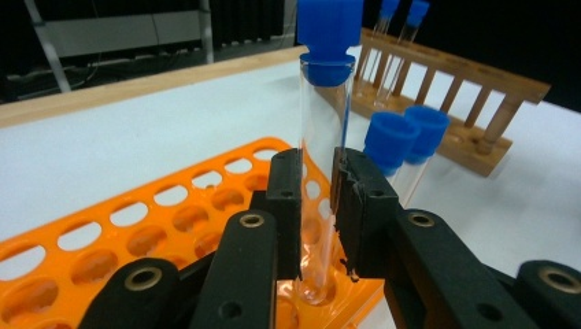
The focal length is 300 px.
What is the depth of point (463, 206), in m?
0.250
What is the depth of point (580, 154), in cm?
33.4
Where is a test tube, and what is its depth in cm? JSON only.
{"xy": [430, 119], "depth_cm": 11.0}
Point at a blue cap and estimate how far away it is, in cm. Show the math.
Pixel: (392, 132)
Opposite edges: (369, 130), (406, 153)
Size in pixels = √((406 - 369)² + (153 - 130)²) = 44 px
Real size ≈ 1.4 cm
Depth = focal length · real size / size in pixels = 300 · 1.4 / 44 = 9.5 cm
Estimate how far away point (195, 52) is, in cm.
216.8
